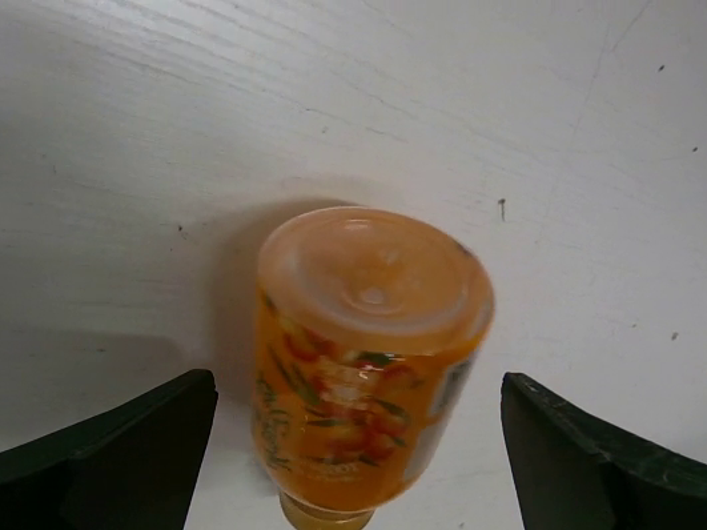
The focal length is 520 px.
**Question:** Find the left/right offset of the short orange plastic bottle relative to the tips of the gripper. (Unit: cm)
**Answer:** 0.3 centimetres to the right

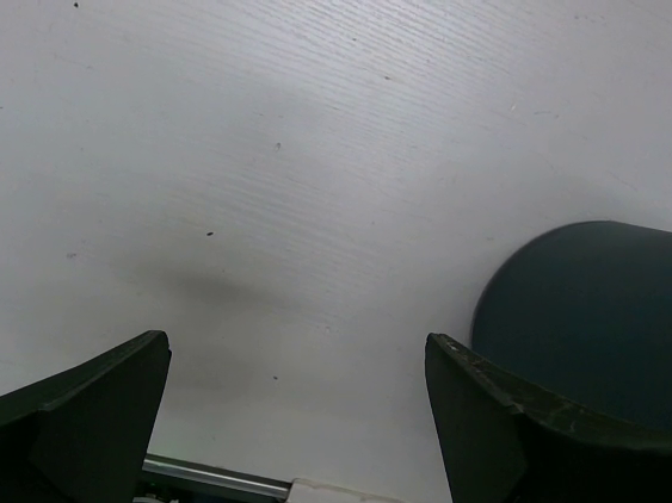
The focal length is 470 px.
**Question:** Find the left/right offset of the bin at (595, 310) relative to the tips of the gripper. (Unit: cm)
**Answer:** 14.7 centimetres to the right

